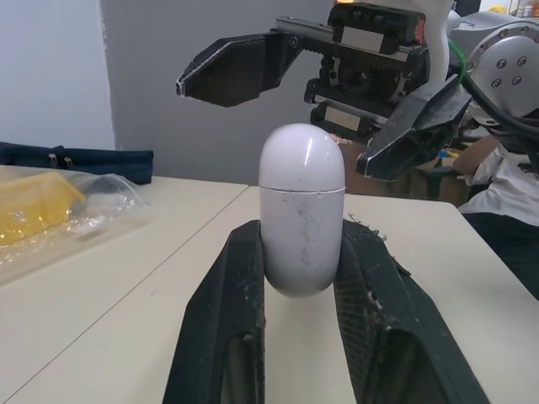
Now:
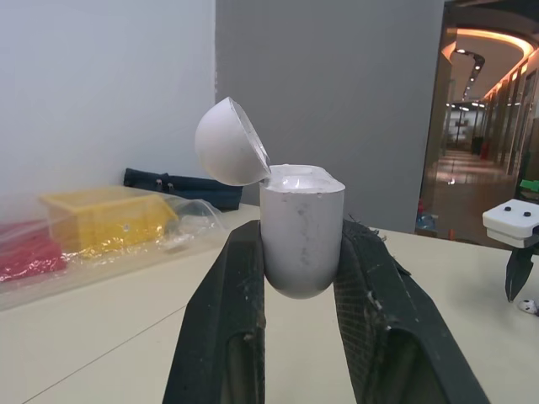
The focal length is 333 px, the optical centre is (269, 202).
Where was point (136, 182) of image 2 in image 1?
[17, 158]
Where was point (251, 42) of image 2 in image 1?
out of view
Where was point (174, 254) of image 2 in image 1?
[91, 240]
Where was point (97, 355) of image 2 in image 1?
[25, 380]
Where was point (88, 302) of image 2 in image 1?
out of view
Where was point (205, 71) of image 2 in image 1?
[90, 22]
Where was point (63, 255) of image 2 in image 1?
out of view
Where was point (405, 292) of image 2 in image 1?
on the gripper
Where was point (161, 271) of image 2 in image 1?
[80, 262]
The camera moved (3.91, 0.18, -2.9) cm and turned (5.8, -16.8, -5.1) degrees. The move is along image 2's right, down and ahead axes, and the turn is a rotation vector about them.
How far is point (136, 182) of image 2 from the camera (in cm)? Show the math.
Same point in image 1: (17, 158)
Lens distortion: small
Without the rotation = (17, 158) rotated by (-5.8, 16.8, 5.1) degrees = (150, 181)
Shift in x = 150 − 136 = 14 px
Pixels from centre = 150 − 269 = -119 px
Depth = (focal length × move right − pixels from centre × move ahead) ÷ shift = (333 × 3.91 − (-119) × (-2.9)) ÷ 14 = (1302.03 − 345.1) ÷ 14 = 956.93 ÷ 14 = 68.4 cm
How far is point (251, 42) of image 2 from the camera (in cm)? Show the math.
Same point in image 1: out of view, so can't triangulate
Depth ≈ 84.1 cm
